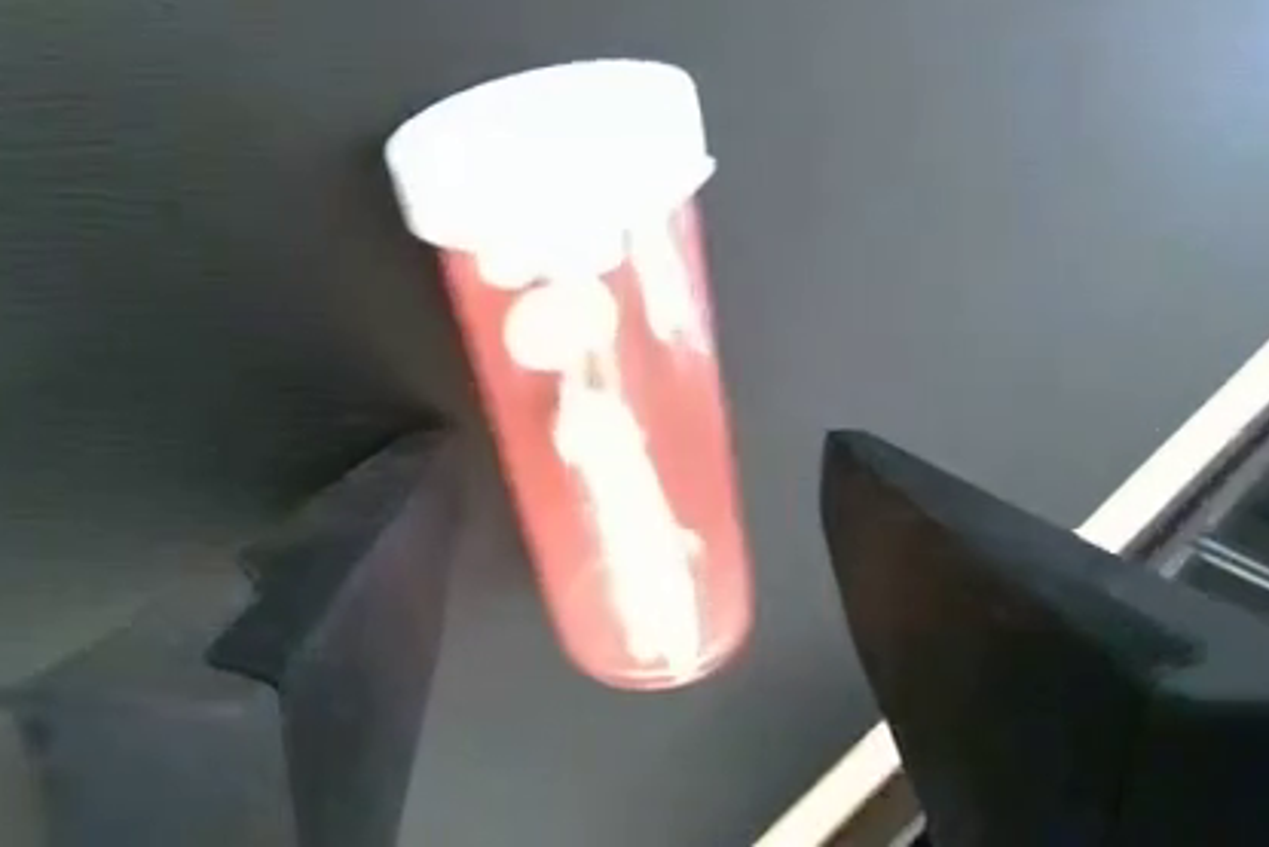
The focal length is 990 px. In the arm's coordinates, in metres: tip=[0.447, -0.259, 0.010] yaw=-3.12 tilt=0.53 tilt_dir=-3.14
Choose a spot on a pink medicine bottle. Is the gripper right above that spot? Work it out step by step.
Pink medicine bottle: pixel (591, 451)
Going straight down, the gripper lands at: (622, 479)
Error right in the picture: about -0.008 m
Error up in the picture: about 0.009 m
Picture right, in the arm's axes = (cos(yaw), sin(yaw)) = (cos(-3.12), sin(-3.12)) = (-1.000, -0.022)
Picture up, in the arm's axes = (-sin(yaw), cos(yaw)) = (0.022, -1.000)
Move = error right * picture right + error up * picture up = -0.008 * (-1.000, -0.022) + 0.009 * (0.022, -1.000) = (0.008, -0.009) m
New position = tip + move = (0.447, -0.259) + (0.008, -0.009) = (0.455, -0.268) m
Distance to move = sqrt(0.008^2 + (-0.009)^2) = 0.012 m
Lined up (within 0.02 m)? 0.012 < 0.02, so yes
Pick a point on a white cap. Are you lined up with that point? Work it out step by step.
White cap: pixel (545, 148)
Going straight down, the gripper lands at: (622, 479)
Error right in the picture: about -0.011 m
Error up in the picture: about 0.038 m
Picture right, in the arm's axes = (cos(yaw), sin(yaw)) = (cos(-3.12), sin(-3.12)) = (-1.000, -0.022)
Picture up, in the arm's axes = (-sin(yaw), cos(yaw)) = (0.022, -1.000)
Move = error right * picture right + error up * picture up = -0.011 * (-1.000, -0.022) + 0.038 * (0.022, -1.000) = (0.012, -0.038) m
New position = tip + move = (0.447, -0.259) + (0.012, -0.038) = (0.459, -0.297) m
Distance to move = sqrt(0.012^2 + (-0.038)^2) = 0.040 m
Lined up (within 0.02 m)? 0.040 >= 0.02, so no
